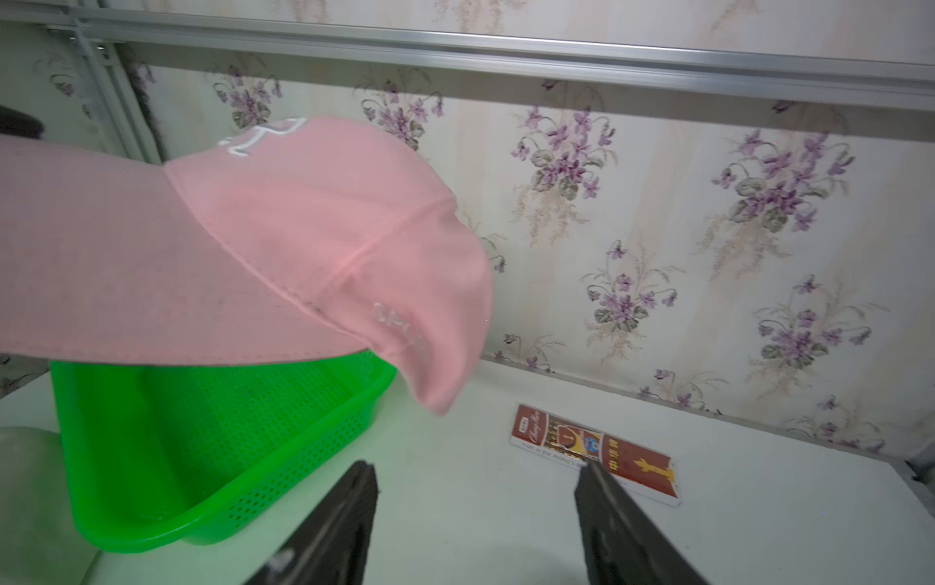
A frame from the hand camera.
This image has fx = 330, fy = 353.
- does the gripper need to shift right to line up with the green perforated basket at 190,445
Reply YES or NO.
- NO
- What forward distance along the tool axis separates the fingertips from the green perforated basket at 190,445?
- 19.5 centimeters
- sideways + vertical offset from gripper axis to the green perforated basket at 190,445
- left: 32.2 centimeters / down: 22.6 centimeters
